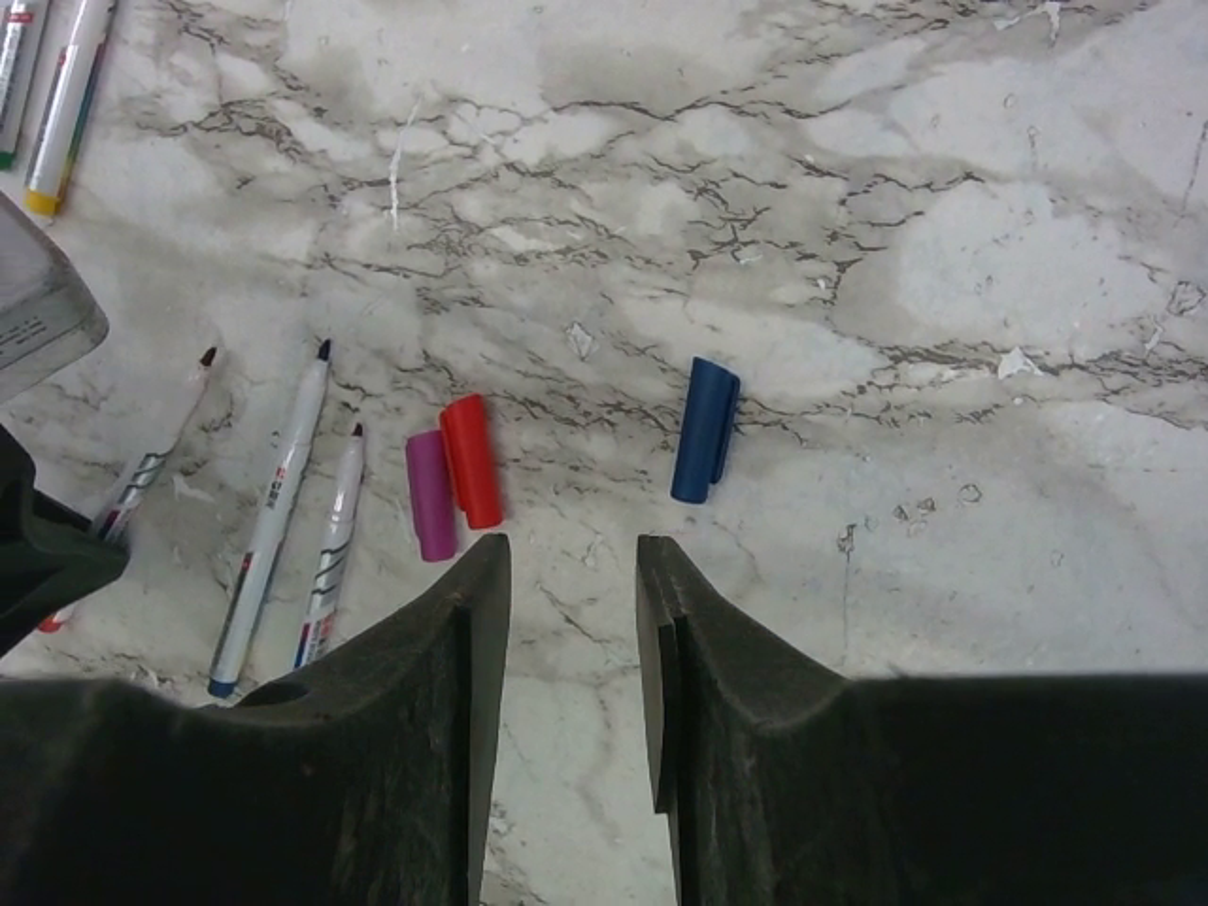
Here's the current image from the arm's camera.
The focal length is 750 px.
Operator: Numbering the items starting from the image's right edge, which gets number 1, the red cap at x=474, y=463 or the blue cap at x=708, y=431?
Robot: the blue cap
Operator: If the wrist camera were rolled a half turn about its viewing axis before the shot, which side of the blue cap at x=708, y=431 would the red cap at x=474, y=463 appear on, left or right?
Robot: right
